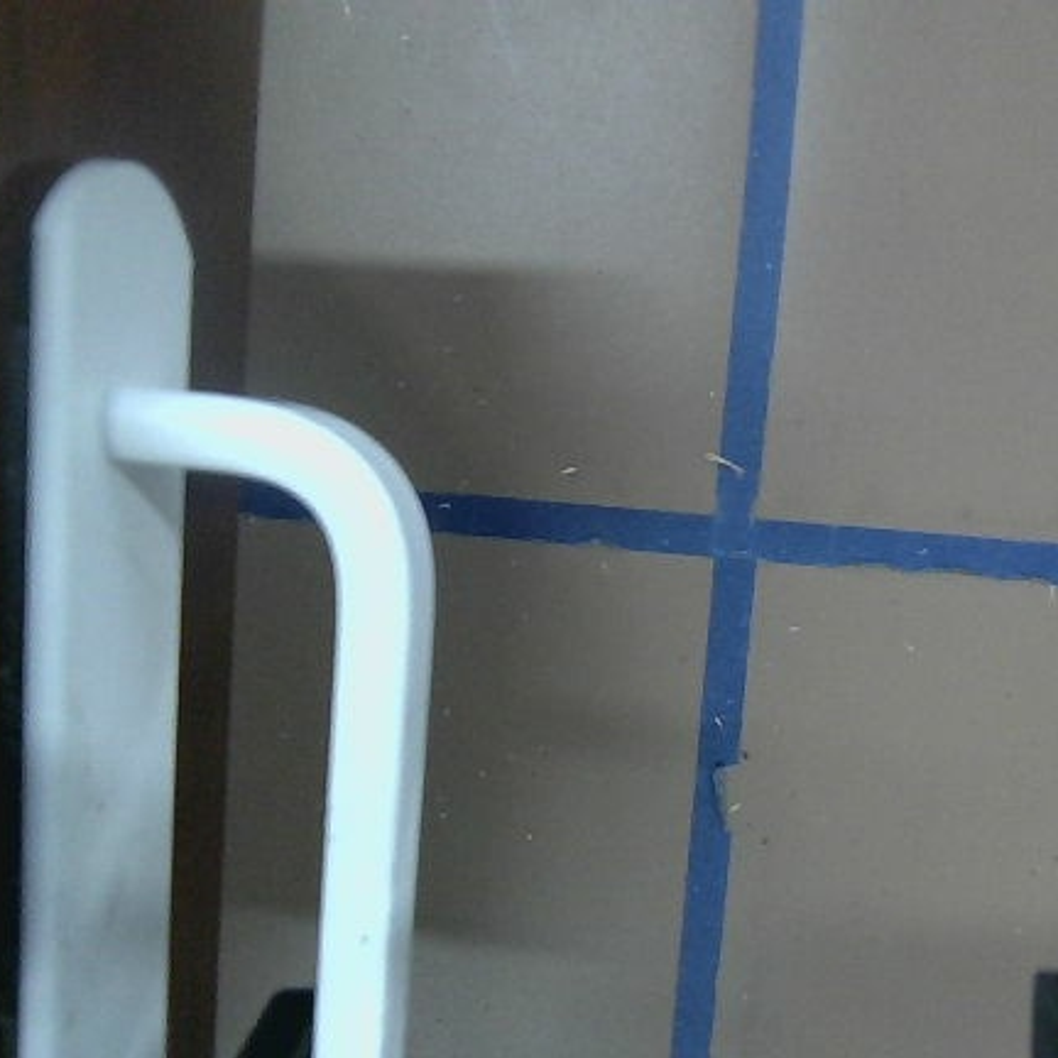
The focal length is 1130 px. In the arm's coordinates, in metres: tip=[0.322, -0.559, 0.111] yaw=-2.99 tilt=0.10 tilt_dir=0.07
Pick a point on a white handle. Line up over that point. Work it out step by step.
White handle: at (113, 439)
Going straight down, the gripper lands at: (694, 793)
Gap right in the image ~ -0.062 m
Gap up in the image ~ 0.079 m
Image right, in the arm's axes = (cos(yaw), sin(yaw)) = (cos(-2.99), sin(-2.99)) = (-0.989, -0.151)
Image up, in the arm's axes = (-sin(yaw), cos(yaw)) = (0.151, -0.989)
Move = gap right * image right + gap up * image up = -0.062 * (-0.989, -0.151) + 0.079 * (0.151, -0.989) = (0.073, -0.069) m
Goal = tip + move = (0.322, -0.559) + (0.073, -0.069) = (0.395, -0.628) m
Distance to move = sqrt(0.073**2 + (-0.069)**2) = 0.100 m
Lined up to begin with (within 0.02 m)? 0.100 >= 0.02, so no
